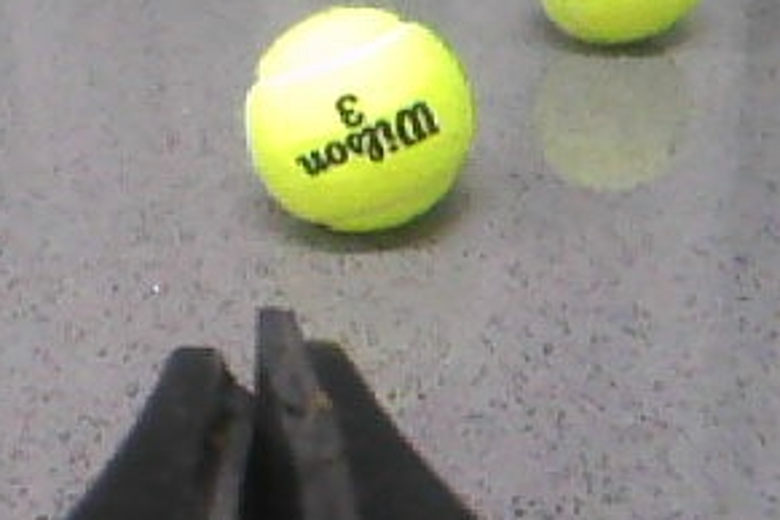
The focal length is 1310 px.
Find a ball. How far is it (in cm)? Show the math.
Position in the image: (363, 97)
Endpoints: (253, 84), (464, 154)
Span in pixels = sqrt((464 - 253)**2 + (154 - 84)**2) = 222 px
Actual span ~ 6.8 cm
Distance = focal length * actual span / span in pixels = 1310 * 6.8 / 222 = 40.1 cm
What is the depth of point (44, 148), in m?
0.507
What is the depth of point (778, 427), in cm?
31.0
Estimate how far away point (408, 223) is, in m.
0.422
